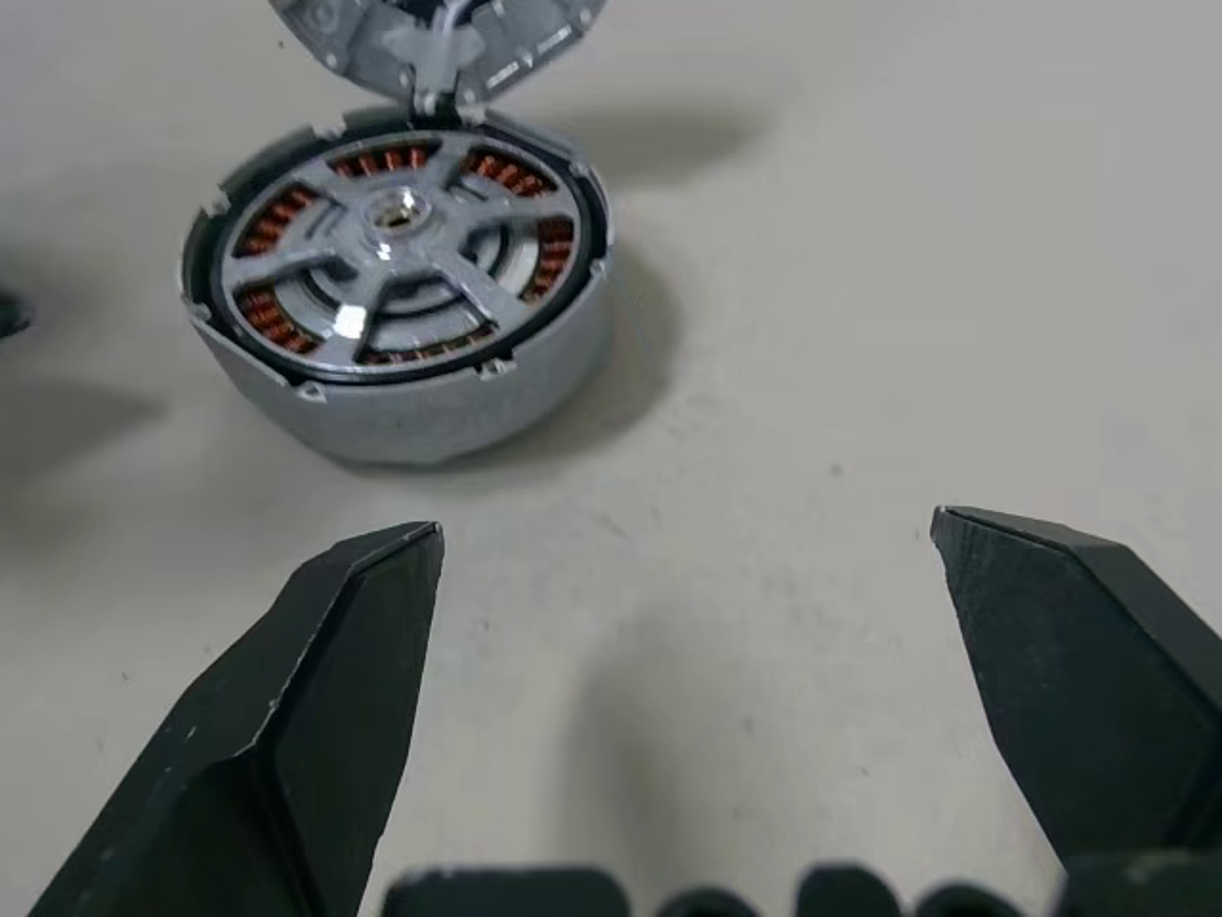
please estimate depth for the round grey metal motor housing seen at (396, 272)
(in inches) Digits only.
6.4
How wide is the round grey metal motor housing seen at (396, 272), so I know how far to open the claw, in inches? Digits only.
3.5
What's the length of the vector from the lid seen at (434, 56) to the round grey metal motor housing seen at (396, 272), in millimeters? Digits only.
61
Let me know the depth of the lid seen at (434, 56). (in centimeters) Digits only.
18.1
